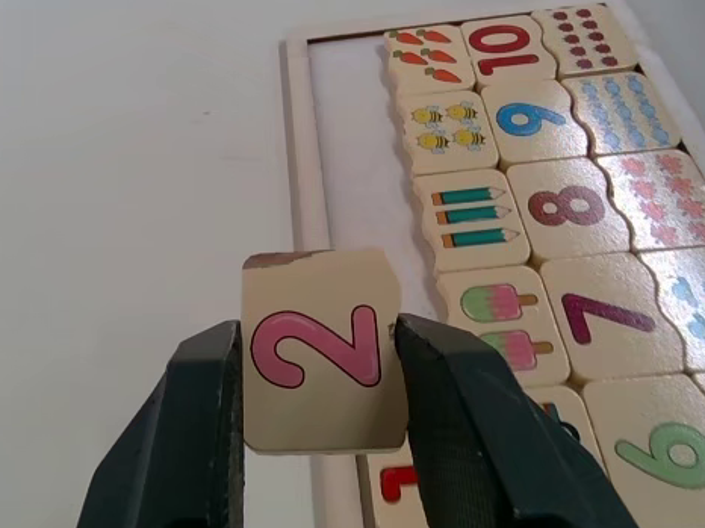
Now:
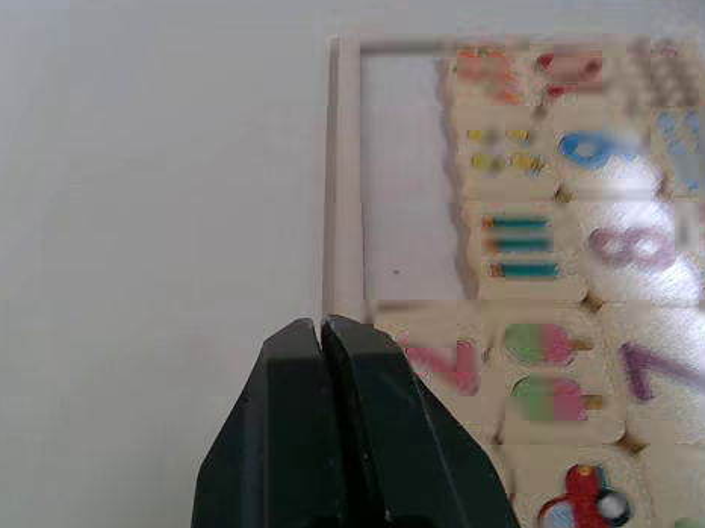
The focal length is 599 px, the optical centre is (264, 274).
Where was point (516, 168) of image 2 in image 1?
[459, 144]
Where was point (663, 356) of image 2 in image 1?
[598, 301]
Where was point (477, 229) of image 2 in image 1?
[429, 204]
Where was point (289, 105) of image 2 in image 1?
[245, 102]
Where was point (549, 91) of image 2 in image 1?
[483, 67]
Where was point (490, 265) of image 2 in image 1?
[443, 236]
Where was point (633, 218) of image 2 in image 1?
[566, 180]
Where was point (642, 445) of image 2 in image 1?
[585, 381]
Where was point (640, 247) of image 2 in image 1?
[574, 206]
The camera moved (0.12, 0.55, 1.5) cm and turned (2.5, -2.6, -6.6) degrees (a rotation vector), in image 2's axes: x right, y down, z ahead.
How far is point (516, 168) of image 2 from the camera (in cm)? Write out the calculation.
In image 1: (459, 144)
Lens distortion: small
With the camera's turn undone = (459, 144) rotated by (-2.5, 2.6, 6.6) degrees = (500, 194)
Shift in y = 194 - 168 = 26 px
Pixels from centre = 194 - 274 = -80 px
Depth = (focal length · move down - pixels from centre · move ahead) / shift = (599 · 0.55 - (-80) · 1.5) / 26 = (329.45 - (-120)) / 26 = 449.45 / 26 = 17.3 cm
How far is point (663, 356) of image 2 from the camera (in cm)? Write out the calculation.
In image 1: (598, 301)
Lens distortion: small
With the camera's turn undone = (598, 301) rotated by (-2.5, 2.6, 6.6) degrees = (629, 369)
Shift in x = 629 - 663 = -34 px
Pixels from centre = 629 - 264 = 365 px
Depth = (focal length · move right - pixels from centre · move ahead) / shift = (599 · 0.12 - 365 · 1.5) / (-34) = (71.88 - 547.5) / (-34) = -475.62 / (-34) = 14.0 cm
